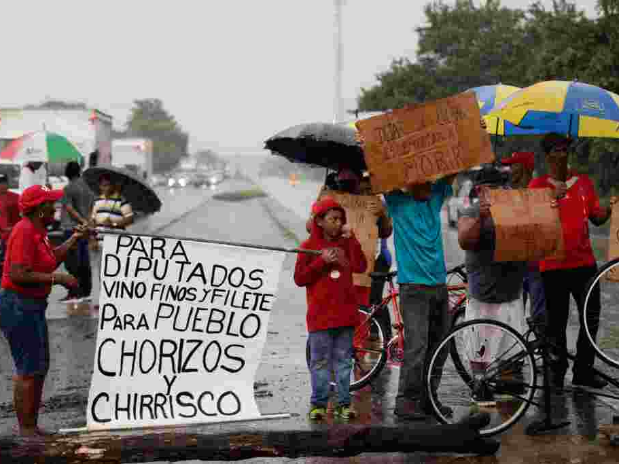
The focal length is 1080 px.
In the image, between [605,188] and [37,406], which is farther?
[605,188]

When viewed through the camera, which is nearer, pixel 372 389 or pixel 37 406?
pixel 37 406

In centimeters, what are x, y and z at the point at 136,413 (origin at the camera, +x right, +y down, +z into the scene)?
(-104, 109, 646)

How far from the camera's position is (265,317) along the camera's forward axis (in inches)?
269

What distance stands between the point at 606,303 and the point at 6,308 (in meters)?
7.94

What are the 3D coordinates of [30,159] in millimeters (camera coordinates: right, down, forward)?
(-5246, -1366, 20134)

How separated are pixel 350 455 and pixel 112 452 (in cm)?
129

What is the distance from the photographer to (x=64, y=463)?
18.2ft

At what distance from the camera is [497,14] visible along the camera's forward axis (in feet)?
186

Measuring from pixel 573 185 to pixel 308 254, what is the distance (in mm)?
2296

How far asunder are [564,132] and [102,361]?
16.0 ft

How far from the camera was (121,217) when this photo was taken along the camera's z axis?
13.4 m

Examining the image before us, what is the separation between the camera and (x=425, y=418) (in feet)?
23.2

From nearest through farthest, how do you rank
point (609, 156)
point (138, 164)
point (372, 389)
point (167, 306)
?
point (167, 306) < point (372, 389) < point (609, 156) < point (138, 164)

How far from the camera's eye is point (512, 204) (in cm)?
696

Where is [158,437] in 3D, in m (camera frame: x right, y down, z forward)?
(-0.80, 1.10, 5.72)

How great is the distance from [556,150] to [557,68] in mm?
28213

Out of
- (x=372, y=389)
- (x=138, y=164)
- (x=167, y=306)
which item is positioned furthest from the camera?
(x=138, y=164)

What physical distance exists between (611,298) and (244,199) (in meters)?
49.5

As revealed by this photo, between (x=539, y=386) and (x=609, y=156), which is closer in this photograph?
(x=539, y=386)

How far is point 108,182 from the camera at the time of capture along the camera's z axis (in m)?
13.4

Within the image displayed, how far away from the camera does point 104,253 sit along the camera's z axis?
258 inches

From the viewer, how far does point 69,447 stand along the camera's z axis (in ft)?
18.3
